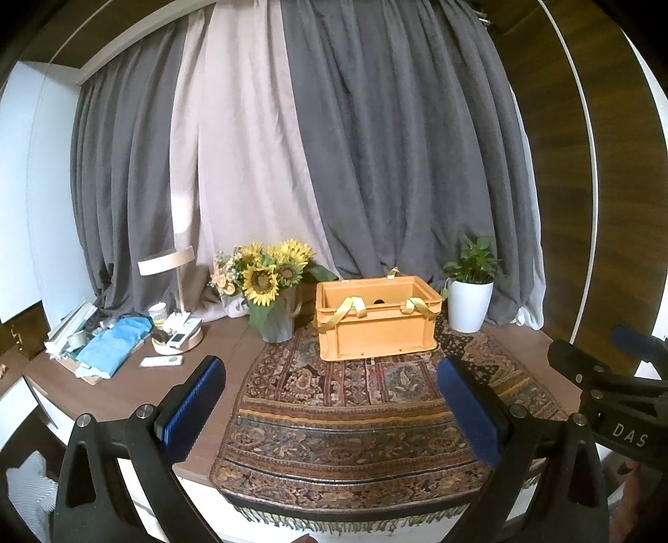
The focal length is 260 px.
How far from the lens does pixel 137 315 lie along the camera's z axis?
2.667 ft

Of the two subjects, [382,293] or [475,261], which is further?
[382,293]

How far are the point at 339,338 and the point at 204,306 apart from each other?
1.871ft

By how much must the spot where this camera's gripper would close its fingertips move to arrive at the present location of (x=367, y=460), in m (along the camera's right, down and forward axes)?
(0.057, 0.246, 0.203)

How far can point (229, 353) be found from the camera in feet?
2.13

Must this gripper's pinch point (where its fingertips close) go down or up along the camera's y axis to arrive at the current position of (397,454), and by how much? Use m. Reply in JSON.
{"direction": "down", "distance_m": 0.240}

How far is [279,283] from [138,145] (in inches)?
28.93

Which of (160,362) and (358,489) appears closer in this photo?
(358,489)

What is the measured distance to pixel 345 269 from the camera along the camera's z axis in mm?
873

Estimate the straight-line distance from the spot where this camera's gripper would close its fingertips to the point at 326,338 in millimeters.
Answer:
477

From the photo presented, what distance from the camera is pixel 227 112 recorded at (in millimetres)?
617

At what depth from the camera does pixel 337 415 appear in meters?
0.43

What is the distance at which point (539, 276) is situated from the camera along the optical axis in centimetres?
60.2

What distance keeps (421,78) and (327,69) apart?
0.924 feet

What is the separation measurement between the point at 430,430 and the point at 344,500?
195 mm

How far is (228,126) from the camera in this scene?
0.64 m

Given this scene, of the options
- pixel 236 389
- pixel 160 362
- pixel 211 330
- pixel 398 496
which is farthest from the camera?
pixel 211 330

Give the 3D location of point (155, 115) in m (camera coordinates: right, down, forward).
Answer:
(-0.627, -0.600, 0.600)

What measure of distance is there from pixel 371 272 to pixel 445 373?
2.337 feet

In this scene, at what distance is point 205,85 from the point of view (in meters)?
0.57

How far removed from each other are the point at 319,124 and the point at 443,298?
61.2cm

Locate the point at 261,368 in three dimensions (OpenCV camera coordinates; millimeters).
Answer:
(-169, 207, 587)

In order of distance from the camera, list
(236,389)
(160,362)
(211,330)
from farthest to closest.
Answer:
(211,330) > (160,362) > (236,389)

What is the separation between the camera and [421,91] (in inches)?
23.52

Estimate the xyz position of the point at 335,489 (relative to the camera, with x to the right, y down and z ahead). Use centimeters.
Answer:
(0.7, 30.1, 28.6)

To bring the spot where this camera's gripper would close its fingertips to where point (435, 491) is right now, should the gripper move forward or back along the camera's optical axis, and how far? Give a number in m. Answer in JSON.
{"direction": "forward", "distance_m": 0.127}
